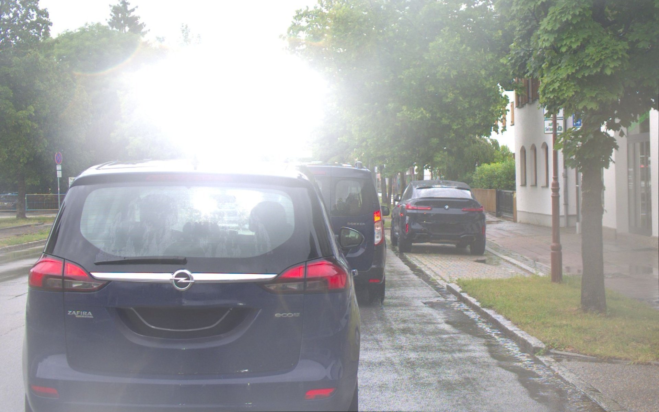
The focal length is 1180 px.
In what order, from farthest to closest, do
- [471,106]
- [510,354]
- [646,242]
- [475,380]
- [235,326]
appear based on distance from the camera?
[471,106], [646,242], [510,354], [475,380], [235,326]

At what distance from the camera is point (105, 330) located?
18.9 feet

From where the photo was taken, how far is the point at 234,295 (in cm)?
575

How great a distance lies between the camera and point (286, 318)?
5.71m

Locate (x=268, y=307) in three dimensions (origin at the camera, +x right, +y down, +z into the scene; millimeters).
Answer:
(-288, 515, 5755)

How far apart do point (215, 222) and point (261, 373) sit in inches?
30.1

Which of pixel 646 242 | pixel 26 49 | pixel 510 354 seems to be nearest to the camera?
pixel 510 354

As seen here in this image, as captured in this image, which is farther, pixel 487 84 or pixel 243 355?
pixel 487 84

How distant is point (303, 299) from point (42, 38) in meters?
37.5

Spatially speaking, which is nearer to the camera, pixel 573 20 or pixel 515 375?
pixel 515 375

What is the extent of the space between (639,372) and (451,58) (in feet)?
89.5

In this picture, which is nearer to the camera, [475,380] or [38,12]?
[475,380]

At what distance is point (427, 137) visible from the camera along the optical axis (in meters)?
40.7

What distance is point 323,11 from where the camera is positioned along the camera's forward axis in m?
42.7

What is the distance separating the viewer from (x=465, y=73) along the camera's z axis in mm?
35694

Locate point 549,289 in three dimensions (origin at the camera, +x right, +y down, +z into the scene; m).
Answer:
(3.04, 1.19, 16.10)

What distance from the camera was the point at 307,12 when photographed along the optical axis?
140 ft

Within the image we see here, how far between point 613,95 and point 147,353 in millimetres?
6791

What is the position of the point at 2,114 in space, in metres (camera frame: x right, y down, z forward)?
(-11.12, -2.98, 40.29)

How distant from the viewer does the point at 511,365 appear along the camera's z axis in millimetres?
10270

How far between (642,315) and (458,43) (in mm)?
24016

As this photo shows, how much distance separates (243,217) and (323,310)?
1.99 feet

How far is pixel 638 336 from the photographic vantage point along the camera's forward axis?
436 inches
